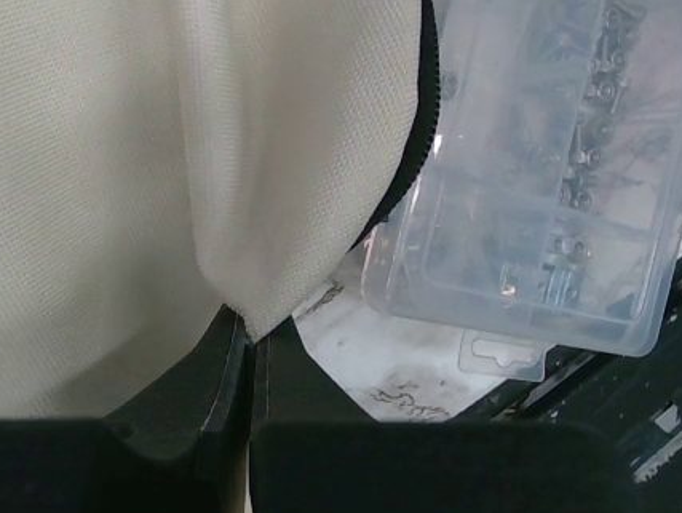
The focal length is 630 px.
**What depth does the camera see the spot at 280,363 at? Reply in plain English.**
The range from the camera to the spot at 280,363 is 0.102 metres.

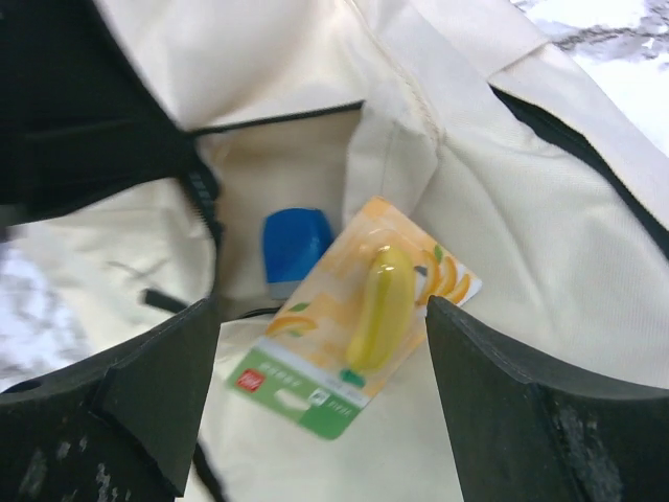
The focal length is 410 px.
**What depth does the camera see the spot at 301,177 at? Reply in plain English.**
The range from the camera to the spot at 301,177 is 0.251 metres.

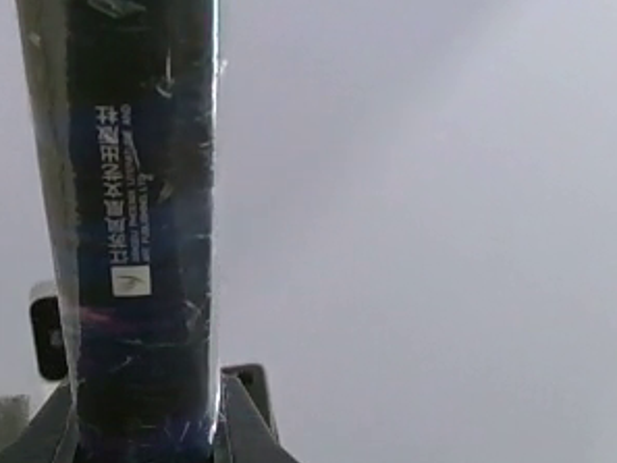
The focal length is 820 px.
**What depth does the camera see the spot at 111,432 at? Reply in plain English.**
The range from the camera to the spot at 111,432 is 0.093 metres.

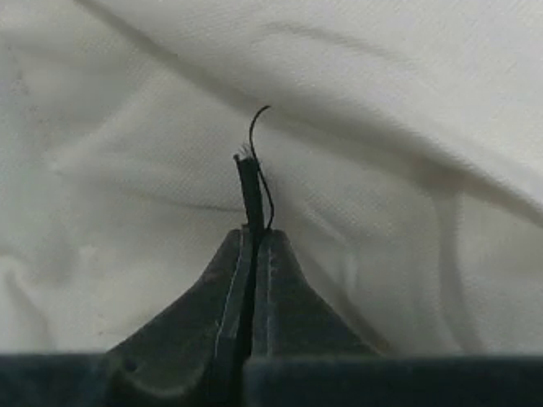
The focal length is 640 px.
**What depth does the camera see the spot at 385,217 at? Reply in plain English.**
The range from the camera to the spot at 385,217 is 0.138 metres.

